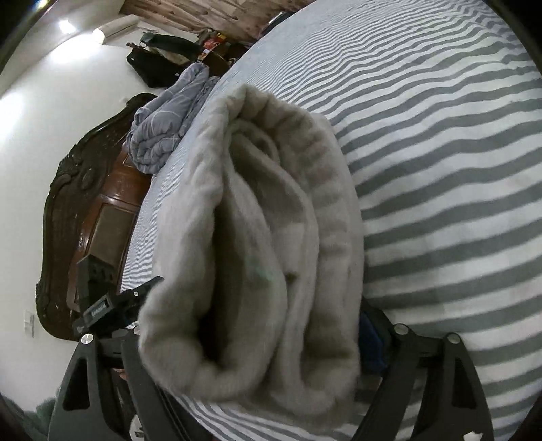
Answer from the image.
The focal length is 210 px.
<question>I need to know which is nearer the camera, the spot at pixel (413, 338) or the spot at pixel (255, 180).</question>
<answer>the spot at pixel (413, 338)</answer>
<question>Camera distance of the spot at pixel (376, 168)?</question>
<answer>about 10.9 cm</answer>
<question>How far away from the viewer does the spot at pixel (353, 200) sit?</question>
<answer>about 10.1 cm</answer>
<question>Less than 3 cm between the lens and the spot at pixel (284, 327)?</question>
<answer>no</answer>
<question>What distance separates the spot at pixel (415, 182) from the camera?</question>
<answer>about 8.8 cm</answer>
<question>I'd like the distance from the camera to the spot at pixel (129, 78).</question>
<answer>about 146.4 cm</answer>
<question>how far apart the spot at pixel (413, 338) and the spot at pixel (129, 78)</question>
<answer>about 273.8 cm</answer>
